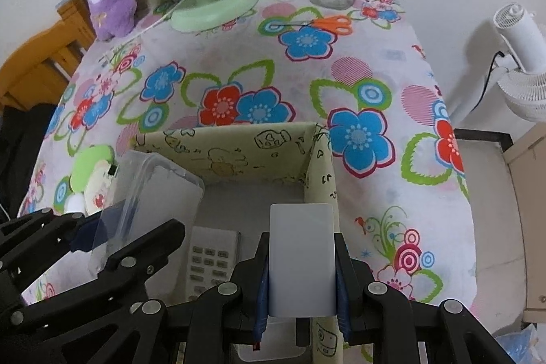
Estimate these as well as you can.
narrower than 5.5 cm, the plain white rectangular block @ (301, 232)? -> yep
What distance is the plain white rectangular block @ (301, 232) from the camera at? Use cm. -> 10 cm
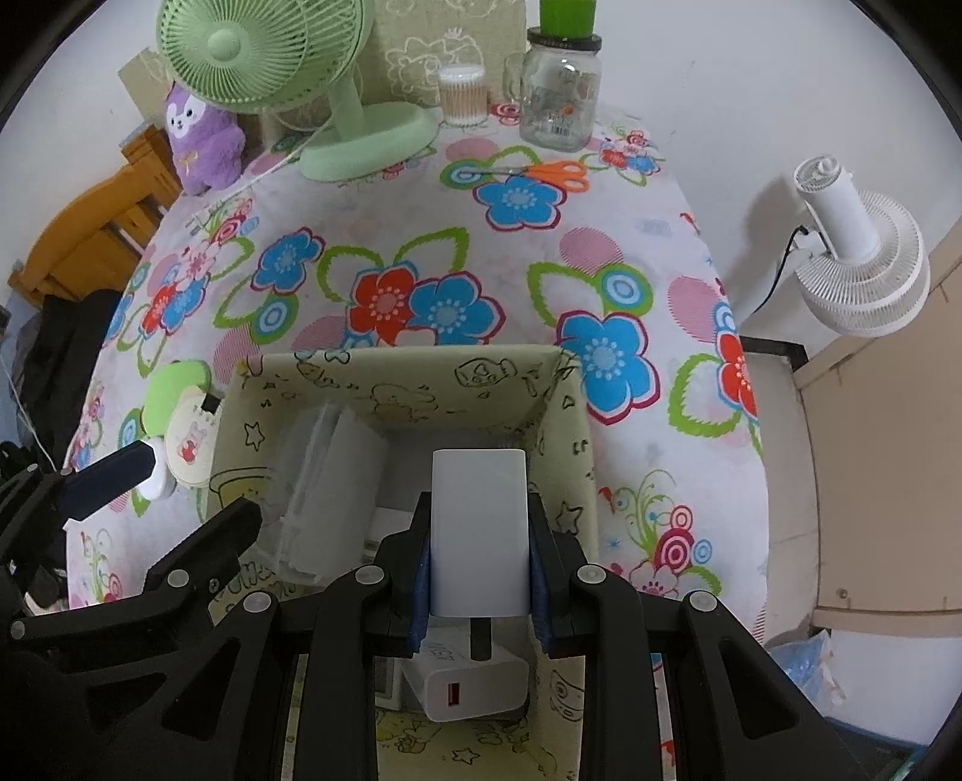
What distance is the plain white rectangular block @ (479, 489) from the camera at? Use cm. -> 10 cm
